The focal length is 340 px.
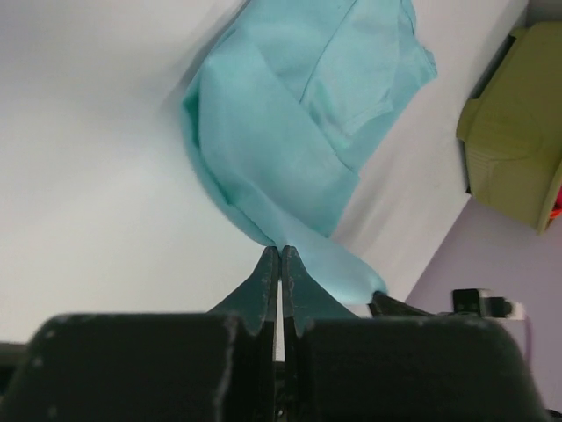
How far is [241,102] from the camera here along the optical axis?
246mm

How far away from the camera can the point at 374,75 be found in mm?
333

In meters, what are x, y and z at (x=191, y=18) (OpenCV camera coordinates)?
(-0.054, -0.116, 0.205)

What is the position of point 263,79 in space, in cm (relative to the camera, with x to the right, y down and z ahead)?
(-1.3, -9.6, 25.0)

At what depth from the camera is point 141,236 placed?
246 millimetres

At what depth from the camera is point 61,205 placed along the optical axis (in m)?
0.200

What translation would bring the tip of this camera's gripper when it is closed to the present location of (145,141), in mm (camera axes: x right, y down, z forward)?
(-85, -62, 68)

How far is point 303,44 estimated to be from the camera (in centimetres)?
26.3

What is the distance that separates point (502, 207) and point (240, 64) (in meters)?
0.687

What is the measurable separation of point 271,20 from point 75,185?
0.542 feet

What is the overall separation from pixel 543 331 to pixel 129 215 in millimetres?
846

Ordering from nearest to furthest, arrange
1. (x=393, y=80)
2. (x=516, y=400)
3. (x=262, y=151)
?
(x=516, y=400), (x=262, y=151), (x=393, y=80)

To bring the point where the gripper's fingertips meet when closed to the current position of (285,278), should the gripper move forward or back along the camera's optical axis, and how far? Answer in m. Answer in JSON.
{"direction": "back", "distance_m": 0.043}

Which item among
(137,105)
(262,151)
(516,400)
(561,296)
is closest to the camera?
(516,400)

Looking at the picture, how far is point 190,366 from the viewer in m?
0.031

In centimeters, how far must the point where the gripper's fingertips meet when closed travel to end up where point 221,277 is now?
19.0

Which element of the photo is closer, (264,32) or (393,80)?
(264,32)

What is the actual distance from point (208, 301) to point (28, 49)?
239 millimetres

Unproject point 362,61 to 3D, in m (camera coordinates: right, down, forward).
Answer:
(0.074, -0.136, 0.313)

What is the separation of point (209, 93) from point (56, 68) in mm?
86

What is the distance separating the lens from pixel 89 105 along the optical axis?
188 millimetres

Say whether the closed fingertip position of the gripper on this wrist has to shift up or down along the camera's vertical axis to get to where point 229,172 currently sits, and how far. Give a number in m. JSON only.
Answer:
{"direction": "up", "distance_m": 0.047}

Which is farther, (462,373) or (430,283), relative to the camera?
(430,283)

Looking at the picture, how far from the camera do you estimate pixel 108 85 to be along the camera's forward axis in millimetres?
190

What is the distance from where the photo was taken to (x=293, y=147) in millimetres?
303

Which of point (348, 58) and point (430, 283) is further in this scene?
point (430, 283)

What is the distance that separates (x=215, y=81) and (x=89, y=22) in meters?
0.076
